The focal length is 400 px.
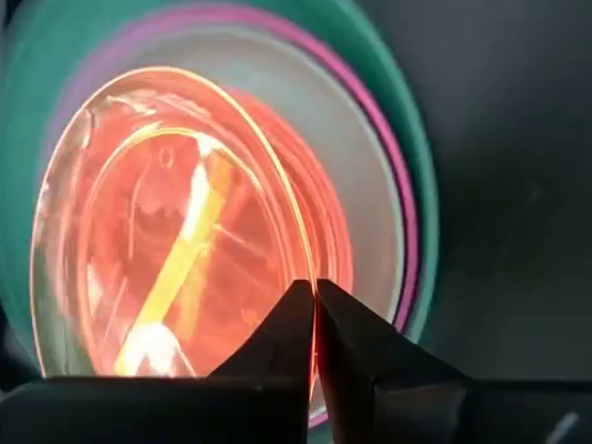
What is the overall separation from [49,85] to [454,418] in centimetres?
28.7

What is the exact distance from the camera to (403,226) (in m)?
0.173

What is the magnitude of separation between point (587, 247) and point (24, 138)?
32.0cm

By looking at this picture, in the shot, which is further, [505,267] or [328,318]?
[505,267]

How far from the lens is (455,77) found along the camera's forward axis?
0.553 ft

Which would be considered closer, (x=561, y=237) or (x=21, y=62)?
(x=561, y=237)

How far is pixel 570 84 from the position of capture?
15.5 cm

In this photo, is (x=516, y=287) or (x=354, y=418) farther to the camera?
(x=516, y=287)

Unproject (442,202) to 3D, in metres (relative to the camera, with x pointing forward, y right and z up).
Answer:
(0.177, 0.063, 0.008)

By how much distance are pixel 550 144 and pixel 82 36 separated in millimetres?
248

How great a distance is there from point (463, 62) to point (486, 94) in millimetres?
16

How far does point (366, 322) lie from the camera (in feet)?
0.259

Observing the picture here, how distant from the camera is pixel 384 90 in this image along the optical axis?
6.77 inches

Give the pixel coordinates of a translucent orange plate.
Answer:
(170, 248)

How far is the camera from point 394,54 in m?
0.175

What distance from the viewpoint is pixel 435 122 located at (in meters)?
0.174

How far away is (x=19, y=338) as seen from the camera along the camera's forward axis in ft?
0.991

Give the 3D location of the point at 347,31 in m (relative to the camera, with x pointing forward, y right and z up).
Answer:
(0.174, 0.022, 0.082)
